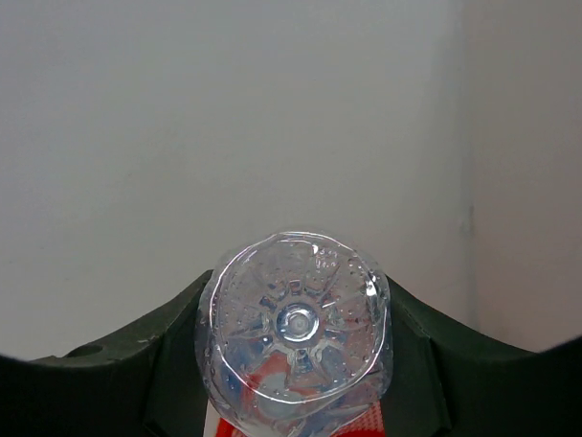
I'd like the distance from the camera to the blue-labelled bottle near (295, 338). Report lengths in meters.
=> 0.110 meters.
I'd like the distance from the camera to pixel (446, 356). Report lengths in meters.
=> 0.067 meters.
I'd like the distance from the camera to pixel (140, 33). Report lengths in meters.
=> 0.274 meters.
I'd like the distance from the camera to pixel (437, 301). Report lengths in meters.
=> 0.517 meters.
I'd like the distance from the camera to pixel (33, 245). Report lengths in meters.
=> 0.311 meters.
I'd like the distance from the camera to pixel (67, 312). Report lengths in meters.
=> 0.346 meters.
